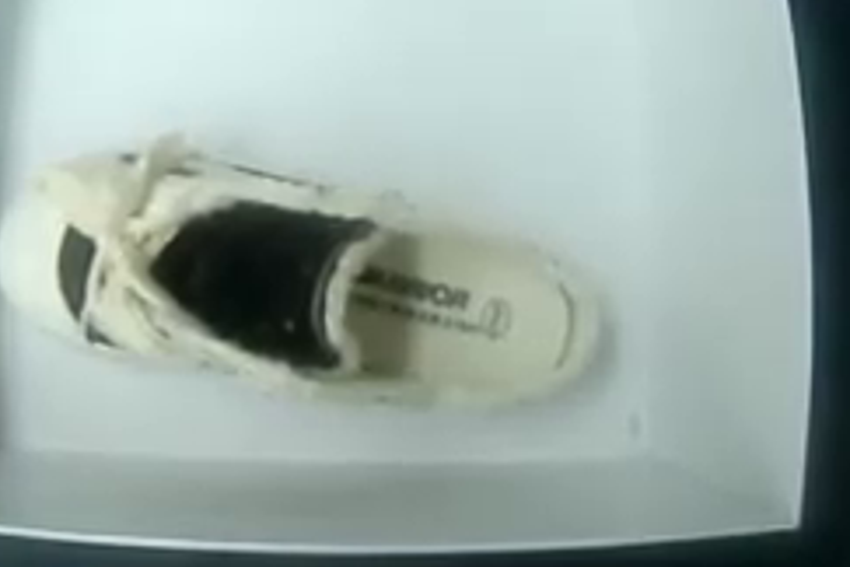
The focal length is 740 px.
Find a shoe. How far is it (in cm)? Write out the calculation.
Location: (180, 257)
Edge pixels: (273, 387), (320, 186)
Apparent size = √((320 - 273)² + (387 - 186)²) = 206 px
True size ≈ 7.4 cm
Depth = focal length · true size / apparent size = 740 · 7.4 / 206 = 26.6 cm
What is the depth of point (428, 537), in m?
0.217
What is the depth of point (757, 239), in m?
0.234
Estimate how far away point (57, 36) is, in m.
0.342
